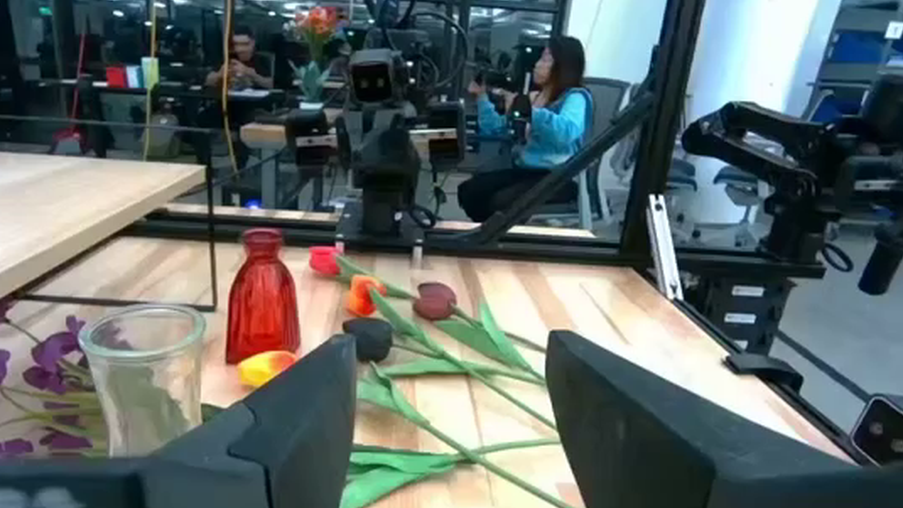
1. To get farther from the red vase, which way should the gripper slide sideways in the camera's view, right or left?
Right.
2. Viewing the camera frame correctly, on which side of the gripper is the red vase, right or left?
Left.
